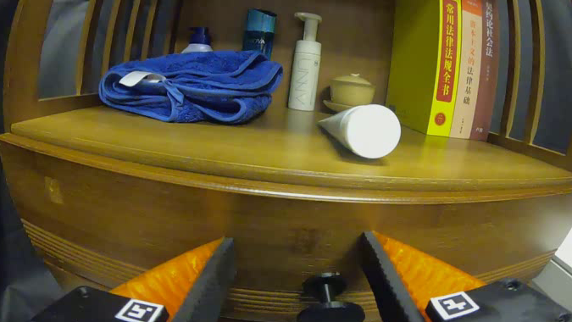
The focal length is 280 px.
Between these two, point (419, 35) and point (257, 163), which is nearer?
point (257, 163)

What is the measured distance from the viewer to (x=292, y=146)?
0.671 feet

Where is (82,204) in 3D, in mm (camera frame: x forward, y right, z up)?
(152, -140, -39)

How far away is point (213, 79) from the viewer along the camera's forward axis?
0.24 m

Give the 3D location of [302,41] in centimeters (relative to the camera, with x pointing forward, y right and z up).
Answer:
(41.7, 2.7, 22.4)

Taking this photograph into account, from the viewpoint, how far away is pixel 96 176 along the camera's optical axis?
5.70 inches

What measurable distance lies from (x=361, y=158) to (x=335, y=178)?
0.04 m

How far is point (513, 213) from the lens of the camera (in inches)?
6.21

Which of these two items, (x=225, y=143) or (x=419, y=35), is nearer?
(x=225, y=143)

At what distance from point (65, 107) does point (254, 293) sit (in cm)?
26.3

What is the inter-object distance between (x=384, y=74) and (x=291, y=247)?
0.43m

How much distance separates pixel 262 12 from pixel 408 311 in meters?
0.46

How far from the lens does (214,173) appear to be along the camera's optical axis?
151 mm

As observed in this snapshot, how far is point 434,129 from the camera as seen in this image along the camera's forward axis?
333mm

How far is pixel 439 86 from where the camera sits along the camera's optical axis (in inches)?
12.31

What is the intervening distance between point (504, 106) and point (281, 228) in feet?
1.18

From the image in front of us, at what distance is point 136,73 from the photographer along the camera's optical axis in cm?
23.2

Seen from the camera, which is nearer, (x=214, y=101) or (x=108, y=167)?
(x=108, y=167)

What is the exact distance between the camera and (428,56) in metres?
0.32

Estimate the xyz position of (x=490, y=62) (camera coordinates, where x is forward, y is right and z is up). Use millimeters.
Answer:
(295, 295, 154)

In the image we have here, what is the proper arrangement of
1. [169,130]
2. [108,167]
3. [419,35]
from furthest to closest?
[419,35] > [169,130] > [108,167]

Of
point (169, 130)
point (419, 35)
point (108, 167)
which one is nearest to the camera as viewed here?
point (108, 167)

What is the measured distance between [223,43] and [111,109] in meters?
0.27
